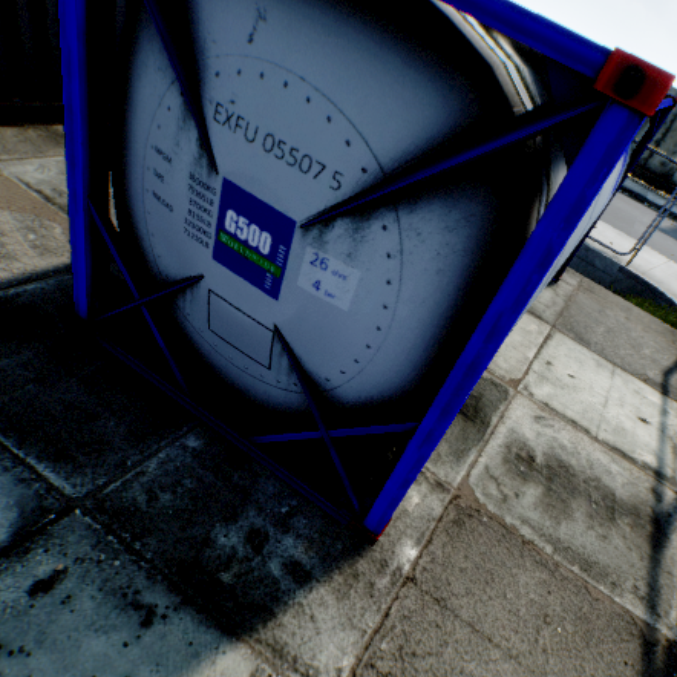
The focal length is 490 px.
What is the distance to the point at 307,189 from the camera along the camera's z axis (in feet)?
8.43

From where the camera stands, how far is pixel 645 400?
6120 mm

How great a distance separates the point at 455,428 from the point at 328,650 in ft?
7.92

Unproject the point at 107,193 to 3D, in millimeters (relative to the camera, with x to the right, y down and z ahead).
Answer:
(-1546, -964, 3678)

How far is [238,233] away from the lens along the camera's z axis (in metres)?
2.90

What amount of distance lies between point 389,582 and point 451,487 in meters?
1.09

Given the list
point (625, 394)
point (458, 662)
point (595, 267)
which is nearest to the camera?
point (458, 662)

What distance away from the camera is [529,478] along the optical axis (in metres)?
4.30

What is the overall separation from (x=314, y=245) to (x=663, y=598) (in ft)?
13.1

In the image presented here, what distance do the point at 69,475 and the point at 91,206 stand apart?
177cm

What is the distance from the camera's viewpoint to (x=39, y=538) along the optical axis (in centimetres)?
283

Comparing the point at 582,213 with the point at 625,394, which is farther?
the point at 625,394

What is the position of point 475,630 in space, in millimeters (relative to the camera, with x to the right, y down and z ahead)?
(916, 1948, 3006)

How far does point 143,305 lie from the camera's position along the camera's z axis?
3.70 metres

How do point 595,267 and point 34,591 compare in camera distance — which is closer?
point 34,591

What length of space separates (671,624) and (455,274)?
3455 mm

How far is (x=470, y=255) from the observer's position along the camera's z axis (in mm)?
2382

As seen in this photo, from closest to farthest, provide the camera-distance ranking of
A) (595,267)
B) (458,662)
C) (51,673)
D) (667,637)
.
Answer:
1. (51,673)
2. (458,662)
3. (667,637)
4. (595,267)

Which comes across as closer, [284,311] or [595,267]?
[284,311]

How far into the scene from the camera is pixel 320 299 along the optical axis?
277 centimetres

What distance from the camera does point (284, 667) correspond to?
2580 millimetres

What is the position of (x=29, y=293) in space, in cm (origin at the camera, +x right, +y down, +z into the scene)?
(-249, -34, 439)

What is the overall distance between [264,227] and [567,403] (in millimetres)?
4339
